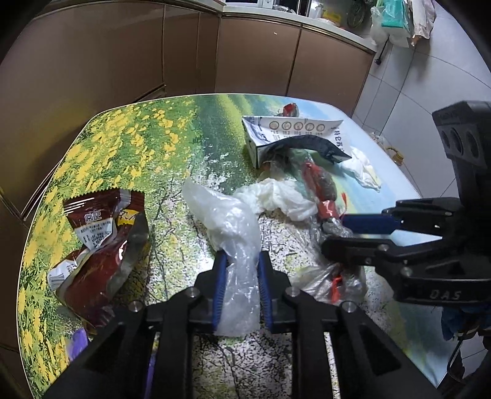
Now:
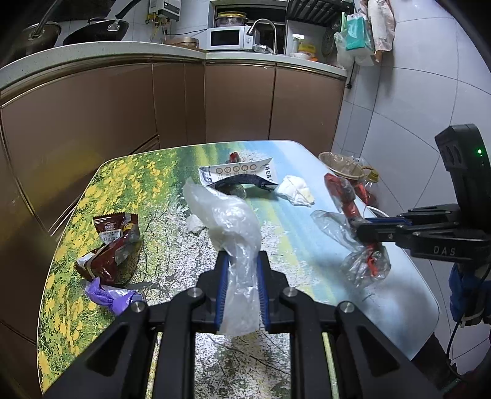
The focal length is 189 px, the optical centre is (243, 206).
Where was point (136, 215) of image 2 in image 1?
[139, 194]
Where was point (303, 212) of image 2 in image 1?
[374, 198]
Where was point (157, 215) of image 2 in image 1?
[174, 189]
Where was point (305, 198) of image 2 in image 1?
[373, 179]
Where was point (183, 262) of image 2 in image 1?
hidden
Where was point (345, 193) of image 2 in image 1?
moved
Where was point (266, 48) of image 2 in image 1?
[288, 9]
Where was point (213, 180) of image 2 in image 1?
[268, 138]
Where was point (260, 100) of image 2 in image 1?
[280, 60]
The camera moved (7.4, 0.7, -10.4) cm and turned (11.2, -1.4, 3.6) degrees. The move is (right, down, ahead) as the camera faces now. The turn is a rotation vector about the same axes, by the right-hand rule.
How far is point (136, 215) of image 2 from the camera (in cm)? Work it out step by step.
Same point in image 1: (139, 194)
Lens distortion: too large to triangulate
Depth by eye ~ 22.2 cm
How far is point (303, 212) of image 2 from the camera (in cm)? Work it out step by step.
Same point in image 1: (374, 198)
Lens distortion: too large to triangulate
Depth by eye ~ 29.6 cm
